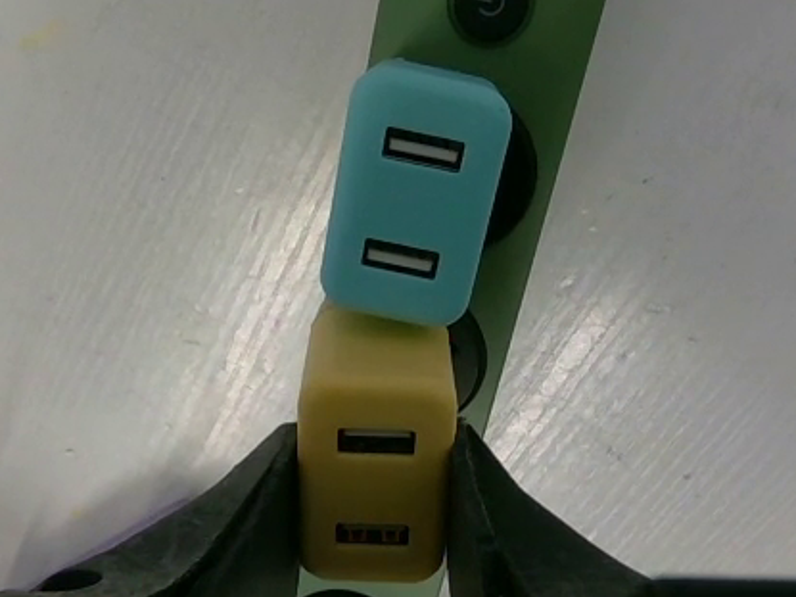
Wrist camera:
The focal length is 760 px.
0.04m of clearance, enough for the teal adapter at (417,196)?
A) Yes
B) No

A

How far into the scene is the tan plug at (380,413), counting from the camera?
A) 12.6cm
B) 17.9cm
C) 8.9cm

A

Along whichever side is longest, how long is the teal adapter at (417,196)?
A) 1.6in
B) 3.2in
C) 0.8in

A

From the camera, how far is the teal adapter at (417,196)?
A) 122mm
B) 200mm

A

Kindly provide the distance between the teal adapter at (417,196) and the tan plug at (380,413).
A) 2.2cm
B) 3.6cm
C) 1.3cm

B

